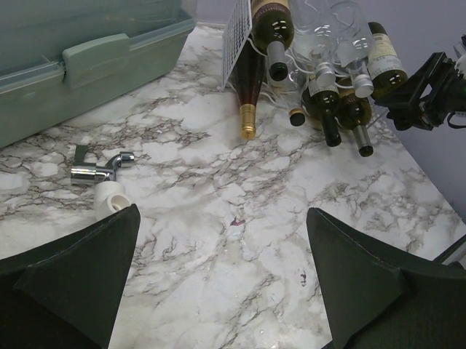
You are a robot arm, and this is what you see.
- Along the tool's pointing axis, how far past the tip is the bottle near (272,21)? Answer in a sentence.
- Moving straight along its axis, the tool tip reaches the level of the bottle near (272,21) after 426 millimeters.
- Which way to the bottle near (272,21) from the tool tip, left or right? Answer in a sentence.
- The lateral correction needed for the bottle near (272,21) is to the right.
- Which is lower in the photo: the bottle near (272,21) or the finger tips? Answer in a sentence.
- The finger tips are lower in the photo.
